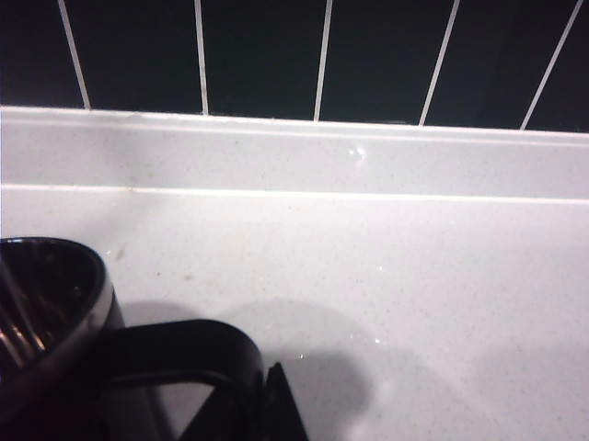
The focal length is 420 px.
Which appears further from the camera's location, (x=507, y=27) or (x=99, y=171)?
(x=99, y=171)

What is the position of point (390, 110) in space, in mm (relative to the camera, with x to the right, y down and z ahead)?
(63, -76, 292)

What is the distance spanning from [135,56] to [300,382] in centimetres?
21.2

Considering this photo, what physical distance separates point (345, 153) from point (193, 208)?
0.378 ft

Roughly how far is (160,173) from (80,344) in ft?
0.765

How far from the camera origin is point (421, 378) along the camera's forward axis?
0.214 m

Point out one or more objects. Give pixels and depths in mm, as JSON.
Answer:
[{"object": "black handle", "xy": [176, 354], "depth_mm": 84}]

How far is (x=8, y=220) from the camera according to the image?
10.80 inches

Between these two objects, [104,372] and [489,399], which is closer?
[104,372]

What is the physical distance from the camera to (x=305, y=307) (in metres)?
0.242

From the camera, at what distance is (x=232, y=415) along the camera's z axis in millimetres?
80

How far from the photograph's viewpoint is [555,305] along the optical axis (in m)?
0.258

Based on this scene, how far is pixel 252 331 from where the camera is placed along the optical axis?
0.226 meters

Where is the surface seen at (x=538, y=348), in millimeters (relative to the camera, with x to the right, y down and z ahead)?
(132, 72, 233)

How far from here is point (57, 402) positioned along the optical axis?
2.90 inches

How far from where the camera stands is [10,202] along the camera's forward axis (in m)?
0.287

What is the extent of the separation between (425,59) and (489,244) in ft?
0.440
